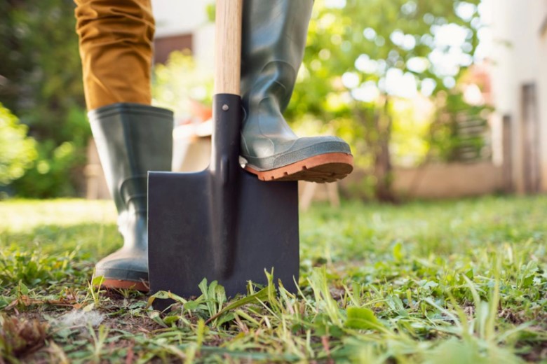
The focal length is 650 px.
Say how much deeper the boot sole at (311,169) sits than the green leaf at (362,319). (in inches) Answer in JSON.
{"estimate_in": 5.2}

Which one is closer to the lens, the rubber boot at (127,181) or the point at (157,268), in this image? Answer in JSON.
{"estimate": "point at (157,268)"}

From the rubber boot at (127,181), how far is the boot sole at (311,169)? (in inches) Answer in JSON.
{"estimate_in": 13.3}

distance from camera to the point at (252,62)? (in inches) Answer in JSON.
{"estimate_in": 38.4}

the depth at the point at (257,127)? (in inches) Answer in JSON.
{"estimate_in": 36.6}

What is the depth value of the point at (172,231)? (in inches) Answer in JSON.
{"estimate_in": 35.6}

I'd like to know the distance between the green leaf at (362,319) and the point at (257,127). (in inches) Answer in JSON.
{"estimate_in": 13.2}

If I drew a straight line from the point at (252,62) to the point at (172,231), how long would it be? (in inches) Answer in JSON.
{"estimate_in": 11.1}

